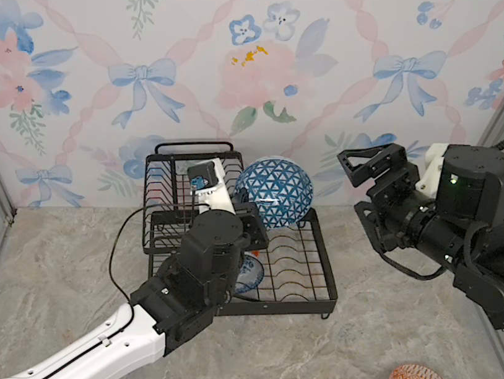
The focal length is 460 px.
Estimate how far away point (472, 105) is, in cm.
101.9
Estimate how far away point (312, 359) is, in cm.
96.3
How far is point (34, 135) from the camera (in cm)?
108.6
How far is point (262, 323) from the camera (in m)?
1.016
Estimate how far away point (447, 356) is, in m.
0.965
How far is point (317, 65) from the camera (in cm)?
95.5
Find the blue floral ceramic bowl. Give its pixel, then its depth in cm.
(250, 273), 105.2 cm
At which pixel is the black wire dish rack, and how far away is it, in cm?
(298, 277), 108.6 cm
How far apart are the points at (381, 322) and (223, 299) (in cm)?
57.8
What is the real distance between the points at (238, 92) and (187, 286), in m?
0.599
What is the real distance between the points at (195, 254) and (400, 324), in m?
0.690
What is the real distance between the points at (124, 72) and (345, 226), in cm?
65.4
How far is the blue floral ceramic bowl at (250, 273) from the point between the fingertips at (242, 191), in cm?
37.2
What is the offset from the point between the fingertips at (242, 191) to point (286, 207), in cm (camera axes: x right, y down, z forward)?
7.0, 2.4, 0.6
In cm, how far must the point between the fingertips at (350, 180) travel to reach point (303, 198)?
8.1
